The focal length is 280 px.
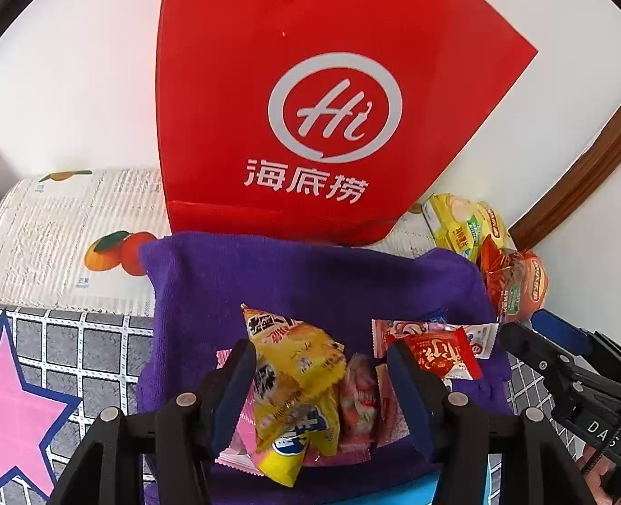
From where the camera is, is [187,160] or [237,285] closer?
[187,160]

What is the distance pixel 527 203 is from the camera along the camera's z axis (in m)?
0.47

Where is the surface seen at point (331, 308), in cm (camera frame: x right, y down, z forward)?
(1.9, 5.1, 24.9)

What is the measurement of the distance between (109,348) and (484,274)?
41.4cm

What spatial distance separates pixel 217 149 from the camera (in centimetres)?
17.4

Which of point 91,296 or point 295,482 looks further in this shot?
point 91,296

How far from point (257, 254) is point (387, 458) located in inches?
8.25

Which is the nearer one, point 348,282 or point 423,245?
point 348,282

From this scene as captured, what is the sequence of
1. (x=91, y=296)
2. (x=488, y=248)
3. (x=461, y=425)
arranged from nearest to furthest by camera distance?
(x=461, y=425)
(x=91, y=296)
(x=488, y=248)

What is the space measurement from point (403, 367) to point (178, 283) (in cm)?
16.9

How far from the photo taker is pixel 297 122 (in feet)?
0.53

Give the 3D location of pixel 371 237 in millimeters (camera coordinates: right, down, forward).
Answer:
(65, -16, 292)

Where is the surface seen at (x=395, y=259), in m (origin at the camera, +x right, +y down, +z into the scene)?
(0.086, 0.006, 0.273)

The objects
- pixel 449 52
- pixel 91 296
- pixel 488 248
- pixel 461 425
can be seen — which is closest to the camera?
pixel 461 425

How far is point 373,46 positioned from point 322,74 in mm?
34

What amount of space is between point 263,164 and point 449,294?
0.24m

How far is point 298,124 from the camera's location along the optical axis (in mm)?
164

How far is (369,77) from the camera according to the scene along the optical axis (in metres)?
0.14

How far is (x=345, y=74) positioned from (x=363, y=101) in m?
0.02

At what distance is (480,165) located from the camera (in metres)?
0.37

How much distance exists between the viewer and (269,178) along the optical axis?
0.670 feet

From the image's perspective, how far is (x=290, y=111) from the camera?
0.509ft

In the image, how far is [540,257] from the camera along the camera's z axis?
501 millimetres
